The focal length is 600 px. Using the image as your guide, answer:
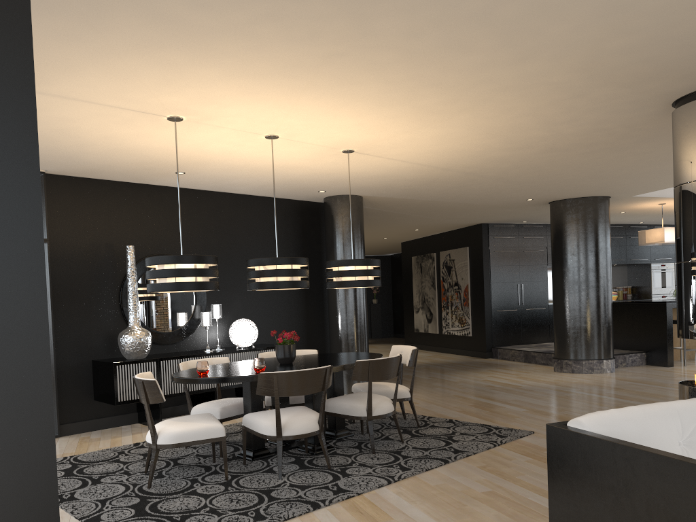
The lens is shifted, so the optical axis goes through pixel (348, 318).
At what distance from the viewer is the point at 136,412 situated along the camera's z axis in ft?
22.4

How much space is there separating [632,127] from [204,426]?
448 centimetres

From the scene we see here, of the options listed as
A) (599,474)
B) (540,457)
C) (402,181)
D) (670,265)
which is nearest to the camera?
(599,474)

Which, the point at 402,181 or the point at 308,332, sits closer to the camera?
the point at 402,181

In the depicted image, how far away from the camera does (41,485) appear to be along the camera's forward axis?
4.41ft

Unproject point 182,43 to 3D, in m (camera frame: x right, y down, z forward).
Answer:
(-0.90, -1.50, 3.27)

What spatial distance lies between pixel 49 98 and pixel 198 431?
2.50 meters

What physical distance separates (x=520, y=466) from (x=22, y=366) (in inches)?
153

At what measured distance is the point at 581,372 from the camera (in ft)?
30.7

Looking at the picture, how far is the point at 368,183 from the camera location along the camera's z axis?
294 inches

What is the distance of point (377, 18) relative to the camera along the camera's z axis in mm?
3079

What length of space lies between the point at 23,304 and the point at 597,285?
918cm

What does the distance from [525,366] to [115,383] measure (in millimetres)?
7086

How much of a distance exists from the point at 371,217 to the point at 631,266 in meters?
7.22

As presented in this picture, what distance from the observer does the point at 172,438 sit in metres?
4.29

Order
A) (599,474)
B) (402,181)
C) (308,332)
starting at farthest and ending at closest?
(308,332), (402,181), (599,474)

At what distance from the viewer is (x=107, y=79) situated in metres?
3.75

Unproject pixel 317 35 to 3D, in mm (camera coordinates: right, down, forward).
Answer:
(-167, -1530, 3239)

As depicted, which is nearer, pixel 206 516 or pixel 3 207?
pixel 3 207

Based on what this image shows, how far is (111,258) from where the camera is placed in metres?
6.64

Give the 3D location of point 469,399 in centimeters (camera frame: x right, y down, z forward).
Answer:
(152, 101, 749)

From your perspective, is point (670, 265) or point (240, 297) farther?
point (670, 265)

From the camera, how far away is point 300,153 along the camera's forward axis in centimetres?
583
